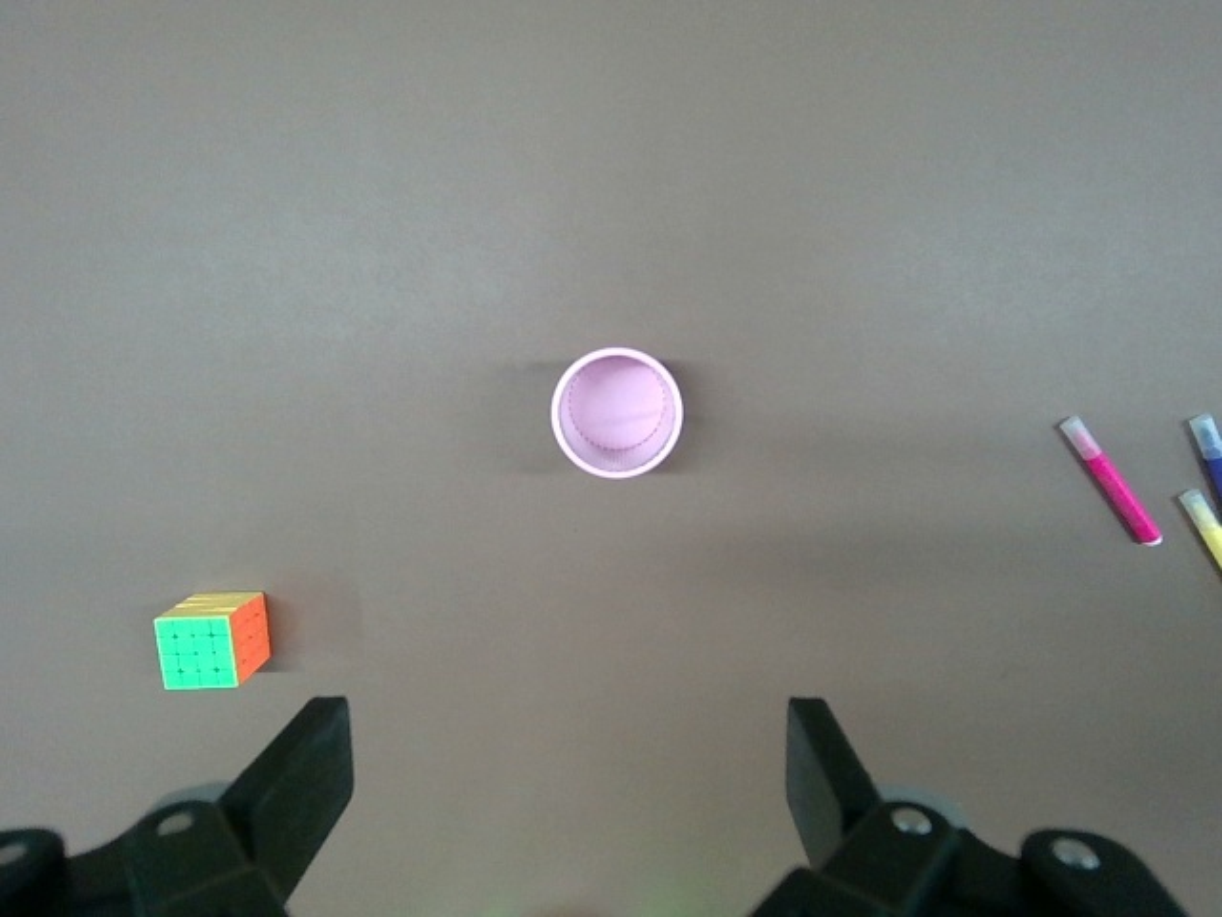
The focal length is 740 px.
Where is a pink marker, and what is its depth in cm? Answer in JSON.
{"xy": [1104, 472], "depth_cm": 60.8}
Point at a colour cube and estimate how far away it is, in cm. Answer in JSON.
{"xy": [214, 644], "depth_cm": 57.3}
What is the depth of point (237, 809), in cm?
11.5
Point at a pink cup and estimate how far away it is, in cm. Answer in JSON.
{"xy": [617, 405], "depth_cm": 60.0}
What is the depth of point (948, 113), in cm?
57.0
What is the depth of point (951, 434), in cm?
61.0
